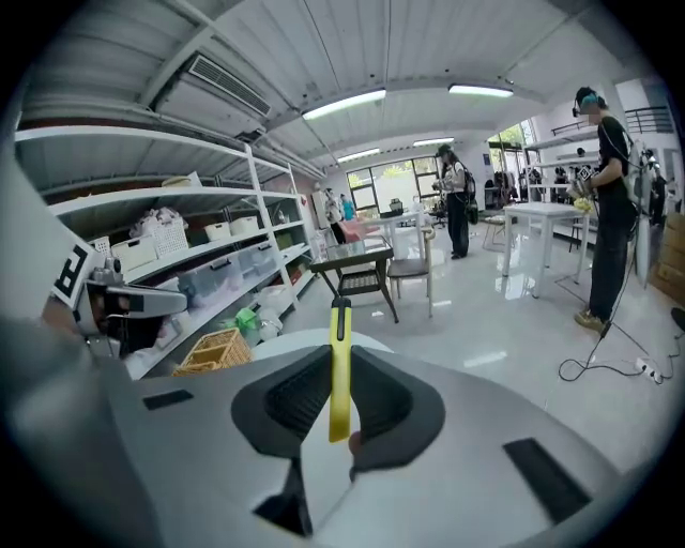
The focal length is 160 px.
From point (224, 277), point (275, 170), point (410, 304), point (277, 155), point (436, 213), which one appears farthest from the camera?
point (436, 213)

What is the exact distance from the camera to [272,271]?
1569 millimetres

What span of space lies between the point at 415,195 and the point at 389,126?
7.273ft

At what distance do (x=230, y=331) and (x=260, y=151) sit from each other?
323.3 cm

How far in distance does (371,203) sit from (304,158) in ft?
7.872

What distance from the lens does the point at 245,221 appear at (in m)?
1.375

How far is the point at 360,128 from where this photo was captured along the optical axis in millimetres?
3022

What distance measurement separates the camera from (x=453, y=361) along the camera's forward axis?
2.770ft

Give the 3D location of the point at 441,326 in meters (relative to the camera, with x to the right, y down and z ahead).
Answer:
(0.774, 0.432, 1.138)

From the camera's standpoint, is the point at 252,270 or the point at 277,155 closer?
the point at 252,270

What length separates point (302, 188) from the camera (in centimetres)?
424.2

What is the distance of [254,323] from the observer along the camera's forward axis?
1.142 meters

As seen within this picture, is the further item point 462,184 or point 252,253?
point 462,184

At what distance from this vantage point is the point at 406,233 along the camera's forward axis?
2.113m

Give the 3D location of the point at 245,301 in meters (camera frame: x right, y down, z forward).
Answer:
(-0.978, 0.288, 1.466)

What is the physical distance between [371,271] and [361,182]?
4096mm

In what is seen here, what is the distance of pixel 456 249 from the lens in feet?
7.168
